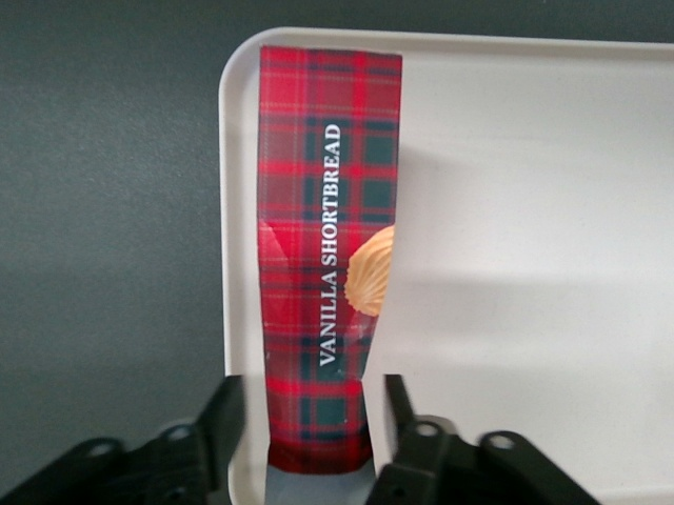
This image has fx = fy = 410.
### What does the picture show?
A red and green tartan package of vanilla shortbread lies in a white tray, with black gripper fingers at the bottom edge.

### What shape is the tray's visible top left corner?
The corner is rounded.

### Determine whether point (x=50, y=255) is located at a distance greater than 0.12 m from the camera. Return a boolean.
True

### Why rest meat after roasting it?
Resting lets the juices settle, so less runs out when the meat is cut.

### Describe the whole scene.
A white tray with a raised rim rests on a dark grey-green surface. Along its left side is a tartan package labelled "VANILLA SHORTBREAD", with a picture of a golden biscuit on it. Two black gripper fingers reach in from the bottom, on either side of the package's lower end.

